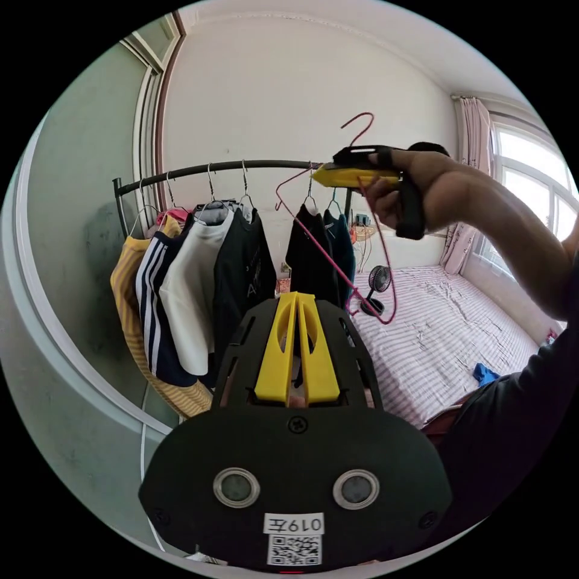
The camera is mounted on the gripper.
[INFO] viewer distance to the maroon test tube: no maroon test tube in view
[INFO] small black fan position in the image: x=377, y=287
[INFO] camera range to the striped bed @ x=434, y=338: 98.7 centimetres
